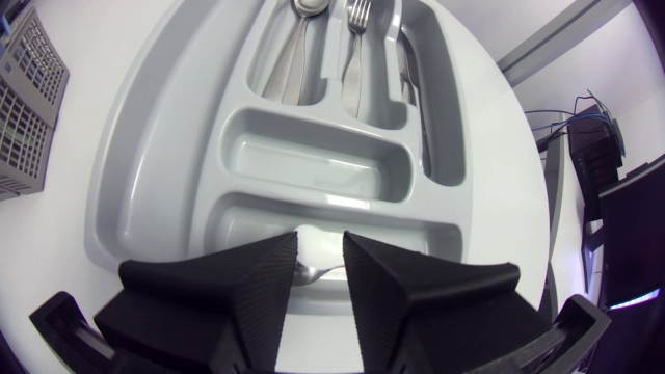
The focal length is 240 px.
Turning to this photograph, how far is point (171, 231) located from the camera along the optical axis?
0.139m

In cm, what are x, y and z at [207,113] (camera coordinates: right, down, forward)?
(-9.3, -4.9, 17.0)

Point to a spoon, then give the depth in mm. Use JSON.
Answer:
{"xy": [311, 272], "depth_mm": 150}

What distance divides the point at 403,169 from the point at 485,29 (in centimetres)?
69.8

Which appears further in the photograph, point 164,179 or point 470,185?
point 470,185

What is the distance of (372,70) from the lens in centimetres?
22.7

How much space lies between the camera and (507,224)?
0.244 meters

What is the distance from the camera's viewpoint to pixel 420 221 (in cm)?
15.9

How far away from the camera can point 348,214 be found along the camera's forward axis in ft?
0.497

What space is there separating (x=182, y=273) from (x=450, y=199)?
180 mm

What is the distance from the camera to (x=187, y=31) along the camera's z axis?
16.6cm

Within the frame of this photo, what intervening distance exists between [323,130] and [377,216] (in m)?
0.067

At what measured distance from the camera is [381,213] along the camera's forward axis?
0.149 metres

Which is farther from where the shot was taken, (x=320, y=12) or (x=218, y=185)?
(x=320, y=12)

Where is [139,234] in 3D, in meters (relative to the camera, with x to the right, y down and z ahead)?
(-0.133, 0.043, 0.130)

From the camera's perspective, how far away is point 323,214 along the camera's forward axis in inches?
6.10

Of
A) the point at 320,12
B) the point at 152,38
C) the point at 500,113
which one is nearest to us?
the point at 152,38

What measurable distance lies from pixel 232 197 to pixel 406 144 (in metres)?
0.122
